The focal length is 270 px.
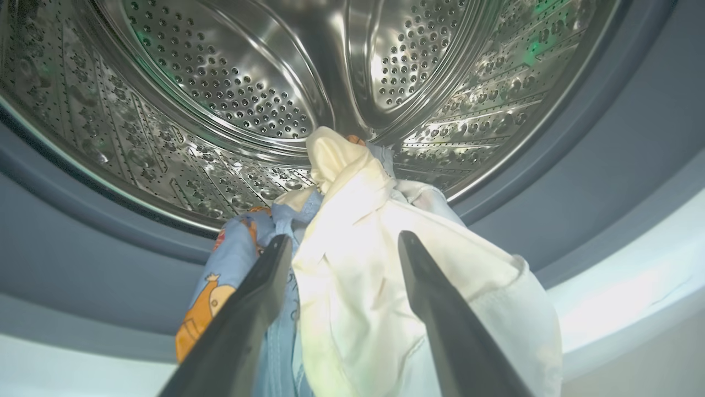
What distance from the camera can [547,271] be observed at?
5.23 inches

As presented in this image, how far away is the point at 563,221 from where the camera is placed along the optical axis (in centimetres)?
13.7

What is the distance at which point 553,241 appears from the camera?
0.446 ft

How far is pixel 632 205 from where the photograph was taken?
111mm

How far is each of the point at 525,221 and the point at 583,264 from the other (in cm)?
3.8

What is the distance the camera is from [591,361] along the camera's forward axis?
0.513 ft

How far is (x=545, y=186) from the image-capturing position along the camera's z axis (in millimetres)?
156

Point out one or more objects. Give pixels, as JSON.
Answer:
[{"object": "steel drum", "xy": [220, 71]}, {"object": "grey seal", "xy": [578, 165]}]

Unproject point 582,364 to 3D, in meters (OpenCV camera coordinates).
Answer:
(0.145, 0.108, 0.159)

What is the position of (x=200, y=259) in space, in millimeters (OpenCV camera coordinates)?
(-86, 40, 155)

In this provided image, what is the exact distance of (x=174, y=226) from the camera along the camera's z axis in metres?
0.159

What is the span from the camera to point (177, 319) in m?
0.127
